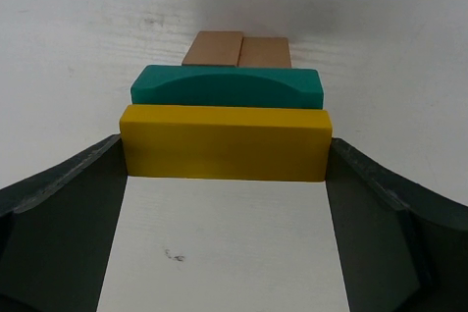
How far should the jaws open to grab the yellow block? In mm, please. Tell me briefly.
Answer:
roughly 27 mm
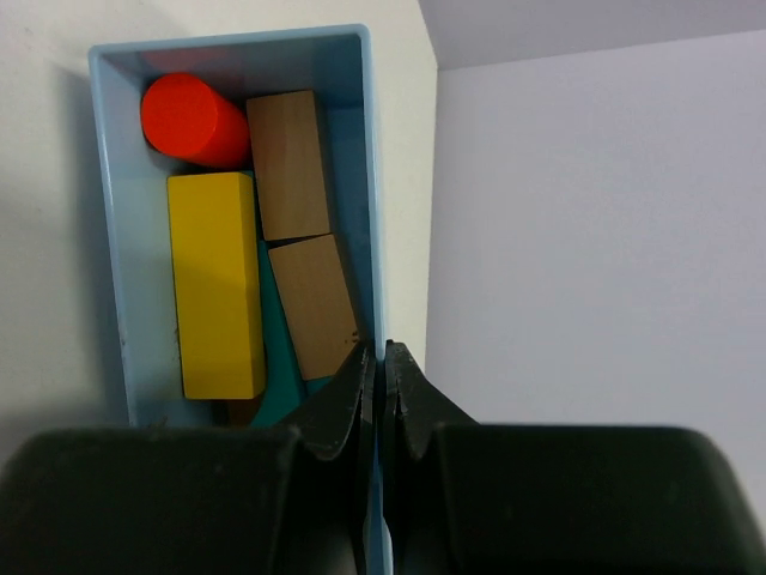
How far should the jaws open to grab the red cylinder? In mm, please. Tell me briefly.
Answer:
roughly 21 mm
